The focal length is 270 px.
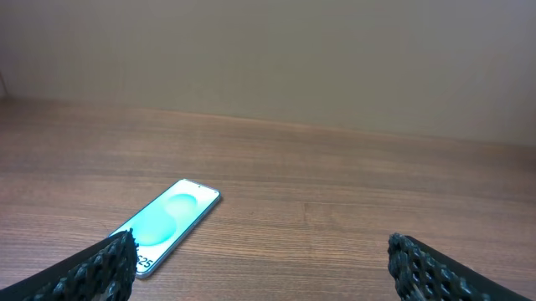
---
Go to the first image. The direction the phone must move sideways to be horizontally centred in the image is right.
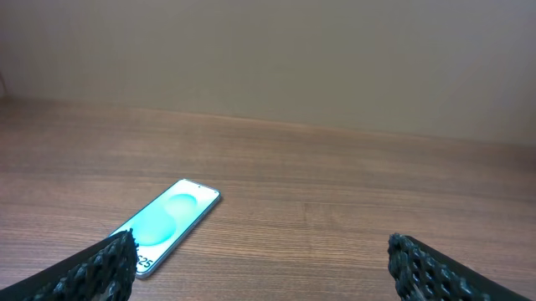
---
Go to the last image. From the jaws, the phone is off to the left as seen in the photo.
